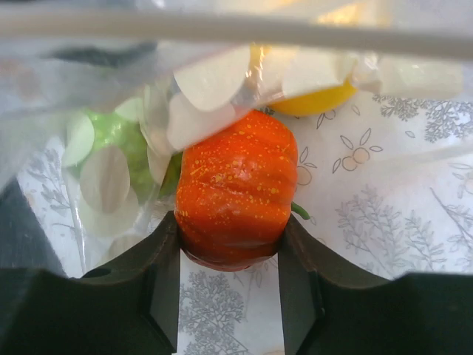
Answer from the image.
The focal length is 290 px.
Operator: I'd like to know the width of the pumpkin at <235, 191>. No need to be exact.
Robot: Close to 2 inches.
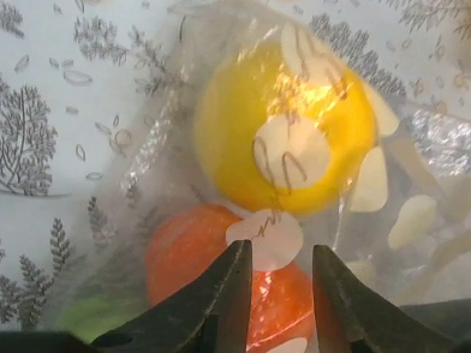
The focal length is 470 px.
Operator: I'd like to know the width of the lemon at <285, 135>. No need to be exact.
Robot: Close to 3 inches.
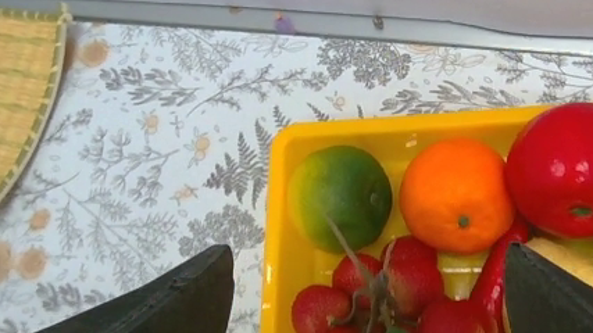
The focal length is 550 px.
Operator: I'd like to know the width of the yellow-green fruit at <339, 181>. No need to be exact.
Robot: Close to 3 inches.
